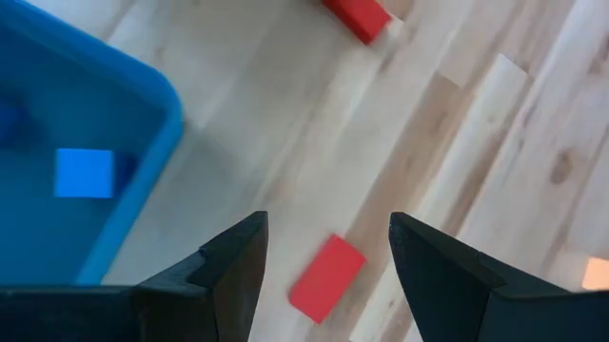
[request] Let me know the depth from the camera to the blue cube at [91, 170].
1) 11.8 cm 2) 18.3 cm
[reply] 2) 18.3 cm
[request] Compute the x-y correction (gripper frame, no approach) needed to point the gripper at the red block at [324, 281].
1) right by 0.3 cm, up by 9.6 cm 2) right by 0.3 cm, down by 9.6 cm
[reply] 2) right by 0.3 cm, down by 9.6 cm
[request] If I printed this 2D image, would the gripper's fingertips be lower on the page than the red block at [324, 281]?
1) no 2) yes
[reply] 1) no
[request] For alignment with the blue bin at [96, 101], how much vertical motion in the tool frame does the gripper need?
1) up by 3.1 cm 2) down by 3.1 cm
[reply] 1) up by 3.1 cm
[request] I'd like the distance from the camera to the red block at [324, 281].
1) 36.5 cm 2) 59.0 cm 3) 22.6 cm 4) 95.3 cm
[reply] 3) 22.6 cm
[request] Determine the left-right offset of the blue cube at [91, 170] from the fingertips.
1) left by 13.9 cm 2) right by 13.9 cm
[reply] 1) left by 13.9 cm
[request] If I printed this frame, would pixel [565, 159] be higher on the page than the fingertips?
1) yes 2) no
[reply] 1) yes
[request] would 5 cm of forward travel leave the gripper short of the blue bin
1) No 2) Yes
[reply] 2) Yes
